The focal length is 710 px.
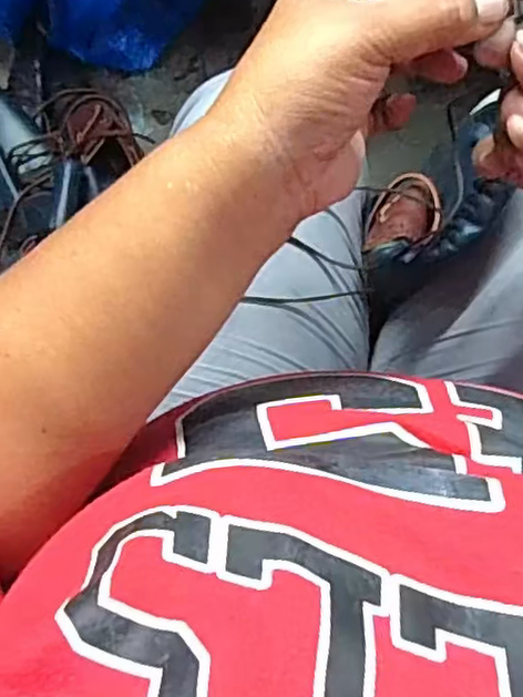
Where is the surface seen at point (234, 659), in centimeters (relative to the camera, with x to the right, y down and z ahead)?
(-0.6, 7.0, 16.1)

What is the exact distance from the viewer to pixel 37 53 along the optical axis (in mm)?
840

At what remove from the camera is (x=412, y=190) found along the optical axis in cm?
45.1

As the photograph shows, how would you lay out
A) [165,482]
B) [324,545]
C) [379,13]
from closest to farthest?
[324,545], [165,482], [379,13]

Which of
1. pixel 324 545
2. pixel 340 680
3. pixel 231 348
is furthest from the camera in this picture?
pixel 231 348

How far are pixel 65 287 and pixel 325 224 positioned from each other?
20.8 centimetres

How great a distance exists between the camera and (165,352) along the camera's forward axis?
0.271 m

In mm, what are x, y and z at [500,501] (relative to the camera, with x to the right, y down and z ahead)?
(71, 46, 214)

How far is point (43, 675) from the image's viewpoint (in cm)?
16.4

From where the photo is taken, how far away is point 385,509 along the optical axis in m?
0.207

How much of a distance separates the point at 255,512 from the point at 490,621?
67 mm

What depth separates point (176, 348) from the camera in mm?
274

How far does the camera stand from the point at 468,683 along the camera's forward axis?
0.173 meters

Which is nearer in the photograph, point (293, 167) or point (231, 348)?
point (293, 167)

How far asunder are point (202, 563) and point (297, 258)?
260 millimetres

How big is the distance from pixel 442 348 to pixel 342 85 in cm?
20.6

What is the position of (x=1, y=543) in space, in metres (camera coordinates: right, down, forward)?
(-0.092, 0.069, 0.255)

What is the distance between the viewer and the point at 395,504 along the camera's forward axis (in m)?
0.209

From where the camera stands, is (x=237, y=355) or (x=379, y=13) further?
(x=237, y=355)

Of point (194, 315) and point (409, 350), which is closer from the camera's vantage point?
point (194, 315)

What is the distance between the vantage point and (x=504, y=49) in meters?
0.267

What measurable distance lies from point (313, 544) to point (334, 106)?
14.9cm

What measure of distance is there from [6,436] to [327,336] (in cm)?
22.6
